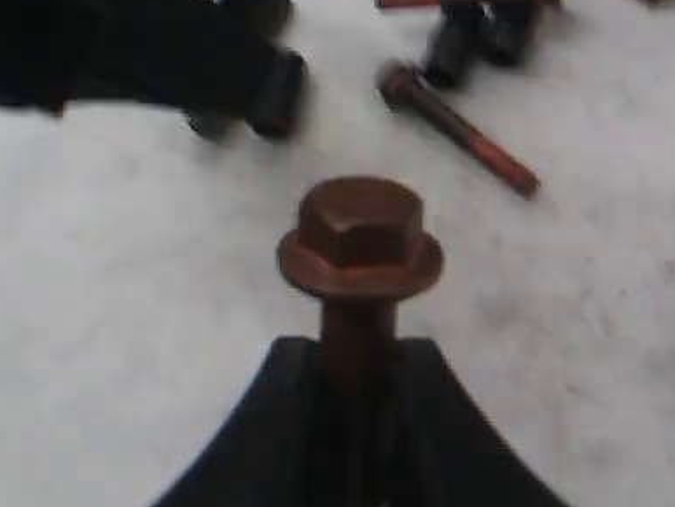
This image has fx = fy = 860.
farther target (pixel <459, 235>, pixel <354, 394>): pixel <459, 235>
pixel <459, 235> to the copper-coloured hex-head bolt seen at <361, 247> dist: 23.1 centimetres
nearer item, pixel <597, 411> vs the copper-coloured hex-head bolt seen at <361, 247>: the copper-coloured hex-head bolt seen at <361, 247>
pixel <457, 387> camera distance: 10.3 centimetres
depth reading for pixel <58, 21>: 18.1 centimetres
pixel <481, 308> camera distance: 31.6 centimetres
